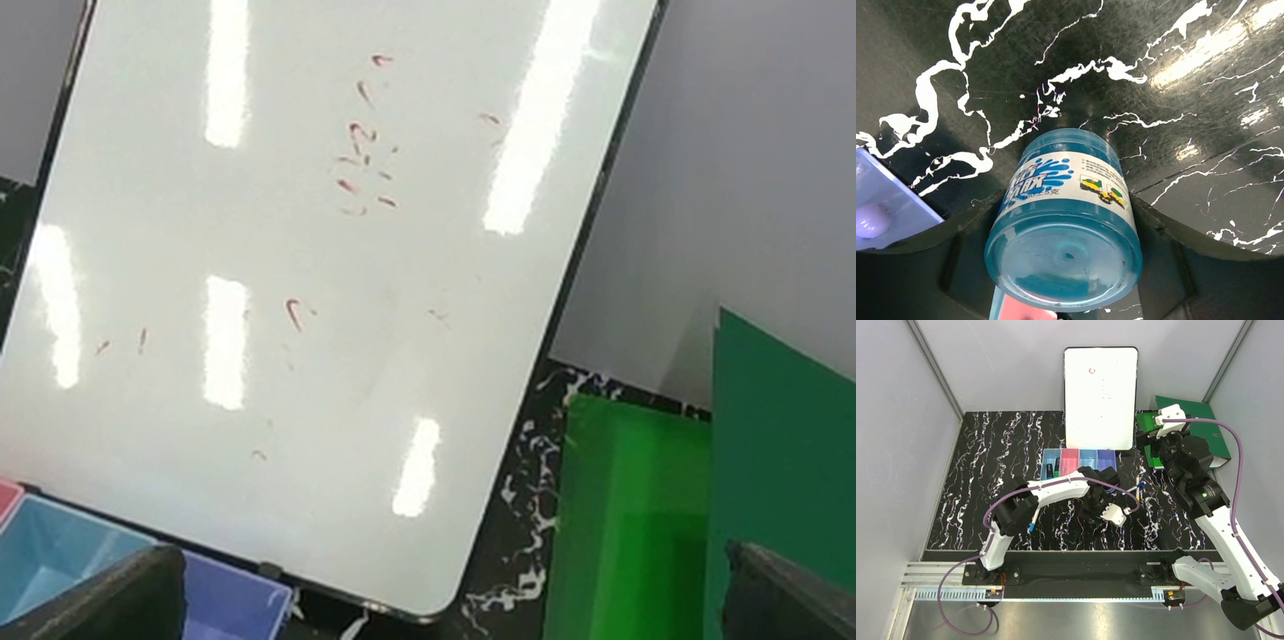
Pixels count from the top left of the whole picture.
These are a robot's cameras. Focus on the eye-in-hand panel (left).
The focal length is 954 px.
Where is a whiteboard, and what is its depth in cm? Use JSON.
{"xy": [325, 217], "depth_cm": 52.3}
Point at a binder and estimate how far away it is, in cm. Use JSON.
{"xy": [836, 556], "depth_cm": 52.8}
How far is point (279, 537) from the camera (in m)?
0.544
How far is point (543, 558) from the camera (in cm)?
62.5
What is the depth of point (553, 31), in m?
0.507
